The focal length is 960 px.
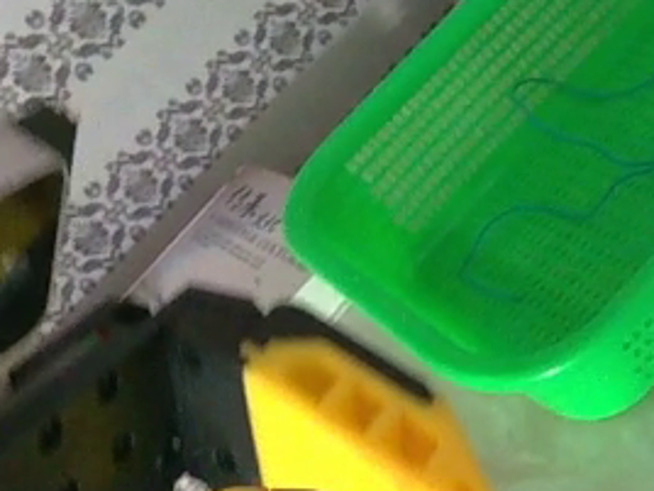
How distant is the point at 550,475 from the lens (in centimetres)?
49.4

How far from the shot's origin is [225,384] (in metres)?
0.20

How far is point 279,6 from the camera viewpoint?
81.3cm

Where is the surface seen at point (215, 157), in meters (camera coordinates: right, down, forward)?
(-0.097, -0.076, 0.824)

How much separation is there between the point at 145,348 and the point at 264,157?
655 millimetres

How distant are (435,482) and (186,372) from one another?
0.185 ft

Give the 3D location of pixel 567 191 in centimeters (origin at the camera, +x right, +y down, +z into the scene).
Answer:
(14.8, -3.4, 60.5)

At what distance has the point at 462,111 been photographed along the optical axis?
63.5 centimetres

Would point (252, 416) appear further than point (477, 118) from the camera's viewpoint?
No

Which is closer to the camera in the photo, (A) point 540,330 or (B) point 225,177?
(A) point 540,330

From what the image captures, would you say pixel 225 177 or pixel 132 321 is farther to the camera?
pixel 225 177

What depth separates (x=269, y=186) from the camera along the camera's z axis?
73.6 cm

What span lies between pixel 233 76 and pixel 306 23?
84 millimetres

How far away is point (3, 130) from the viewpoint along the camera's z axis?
14.3 centimetres

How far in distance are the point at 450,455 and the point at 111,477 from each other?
68 millimetres

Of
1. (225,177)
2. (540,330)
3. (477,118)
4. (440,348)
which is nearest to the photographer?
(440,348)

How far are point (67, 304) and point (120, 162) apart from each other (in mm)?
126

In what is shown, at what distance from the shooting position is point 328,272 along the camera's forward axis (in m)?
0.54

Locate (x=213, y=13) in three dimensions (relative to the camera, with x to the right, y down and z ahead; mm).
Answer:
(-95, -193, 783)

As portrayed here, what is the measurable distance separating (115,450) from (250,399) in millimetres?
31

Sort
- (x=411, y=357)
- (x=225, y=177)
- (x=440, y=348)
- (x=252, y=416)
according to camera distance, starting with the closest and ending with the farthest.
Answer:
(x=252, y=416), (x=440, y=348), (x=411, y=357), (x=225, y=177)

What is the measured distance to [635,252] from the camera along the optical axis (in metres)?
0.55

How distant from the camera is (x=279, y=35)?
822 mm
